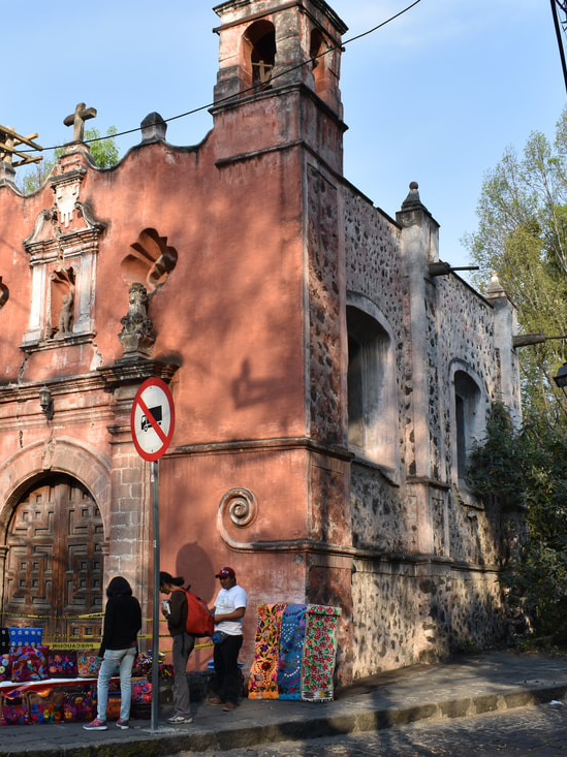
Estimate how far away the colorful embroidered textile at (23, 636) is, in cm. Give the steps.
Edge pixels: (9, 637), (42, 635)
Real size ≈ 38.5 cm
Apparent size = √((42 - 9)² + (637 - 635)²) = 33 px
Focal length ≈ 910 px
Distance = focal length × real size / apparent size = 910 × 38.5 / 33 = 1061.7 cm
